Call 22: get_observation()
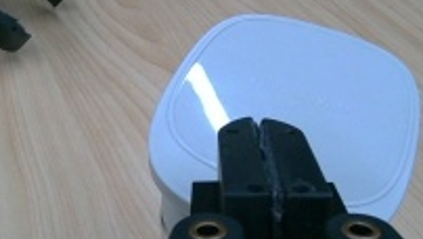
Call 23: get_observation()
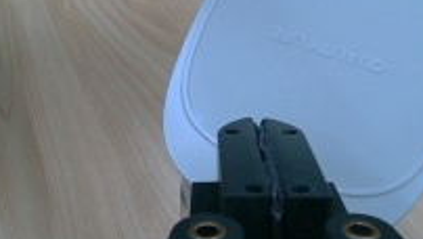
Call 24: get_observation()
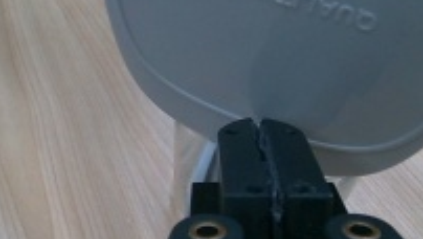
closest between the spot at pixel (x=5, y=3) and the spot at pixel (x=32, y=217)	The spot at pixel (x=32, y=217).
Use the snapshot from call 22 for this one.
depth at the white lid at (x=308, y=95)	6.3 inches.
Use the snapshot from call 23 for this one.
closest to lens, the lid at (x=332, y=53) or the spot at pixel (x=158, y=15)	The lid at (x=332, y=53).
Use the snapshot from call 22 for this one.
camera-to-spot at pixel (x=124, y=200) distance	9.8 inches.
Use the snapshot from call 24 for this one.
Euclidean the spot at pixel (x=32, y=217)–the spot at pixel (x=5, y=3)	6.3 inches.
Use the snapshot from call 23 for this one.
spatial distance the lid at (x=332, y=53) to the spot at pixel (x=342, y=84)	0.4 inches.
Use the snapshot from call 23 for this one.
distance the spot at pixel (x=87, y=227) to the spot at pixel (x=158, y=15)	7.7 inches.
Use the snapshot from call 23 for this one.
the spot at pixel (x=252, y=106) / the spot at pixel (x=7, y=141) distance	7.5 inches.
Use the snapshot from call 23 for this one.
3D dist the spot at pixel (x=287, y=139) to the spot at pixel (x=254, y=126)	0.8 inches.
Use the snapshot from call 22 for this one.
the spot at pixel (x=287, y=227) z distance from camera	3.0 inches.
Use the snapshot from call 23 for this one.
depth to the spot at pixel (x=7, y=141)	10.4 inches.
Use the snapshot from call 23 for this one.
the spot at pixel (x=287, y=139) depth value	3.8 inches.
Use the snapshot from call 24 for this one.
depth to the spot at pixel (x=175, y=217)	8.2 inches.
